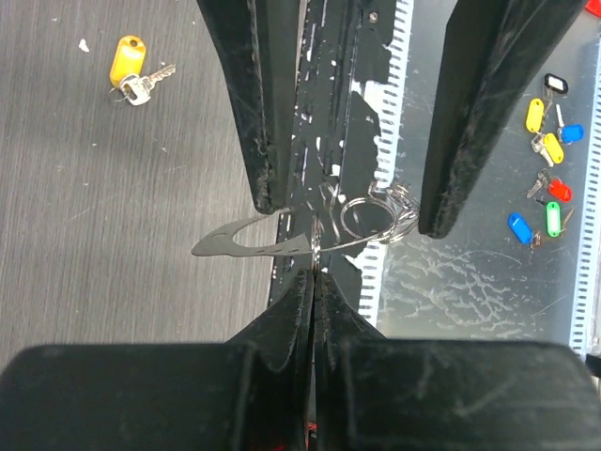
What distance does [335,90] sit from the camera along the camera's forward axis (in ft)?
1.43

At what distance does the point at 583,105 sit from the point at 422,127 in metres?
0.30

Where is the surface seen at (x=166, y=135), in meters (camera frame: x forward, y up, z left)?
(0.374, 0.082, 0.121)

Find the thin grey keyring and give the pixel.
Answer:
(245, 250)

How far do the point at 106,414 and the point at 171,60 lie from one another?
395 mm

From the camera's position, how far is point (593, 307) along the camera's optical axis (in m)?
0.59

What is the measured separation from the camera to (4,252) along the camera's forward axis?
0.33 metres

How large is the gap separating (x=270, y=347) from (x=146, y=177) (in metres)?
0.33

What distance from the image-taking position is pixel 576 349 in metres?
0.58

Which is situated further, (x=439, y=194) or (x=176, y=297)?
(x=176, y=297)

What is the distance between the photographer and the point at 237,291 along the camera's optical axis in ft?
1.31

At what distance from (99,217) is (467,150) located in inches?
13.51

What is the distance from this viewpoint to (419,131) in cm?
47.2

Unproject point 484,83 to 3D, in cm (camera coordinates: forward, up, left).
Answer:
(7.2, 2.6, -3.3)

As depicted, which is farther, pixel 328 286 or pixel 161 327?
pixel 161 327

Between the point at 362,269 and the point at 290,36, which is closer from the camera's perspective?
the point at 290,36

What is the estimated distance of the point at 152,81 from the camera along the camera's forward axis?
1.210 ft

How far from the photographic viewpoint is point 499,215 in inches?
20.40
